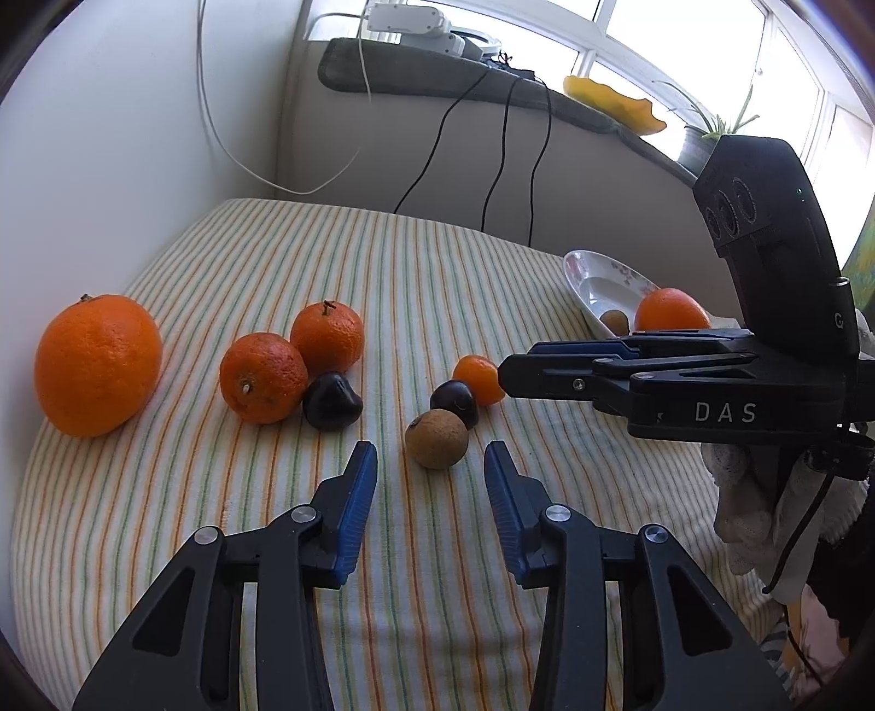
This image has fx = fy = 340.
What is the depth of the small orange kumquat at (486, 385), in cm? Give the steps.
Actual size: about 2.9 cm
Endpoints: (460, 358), (501, 400)
Size in the image = sqrt((501 - 460)^2 + (400 - 358)^2) = 59 px
Depth = focal length * actual size / size in the image = 340 * 2.9 / 59 = 16.7 cm
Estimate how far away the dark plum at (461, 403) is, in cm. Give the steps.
Actual size: about 2.2 cm
Endpoints: (435, 389), (478, 412)
Size in the image = sqrt((478 - 435)^2 + (412 - 389)^2) = 49 px
Depth = focal length * actual size / size in the image = 340 * 2.2 / 49 = 15.3 cm
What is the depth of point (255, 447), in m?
0.125
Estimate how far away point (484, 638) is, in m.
0.091
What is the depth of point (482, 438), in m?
0.158
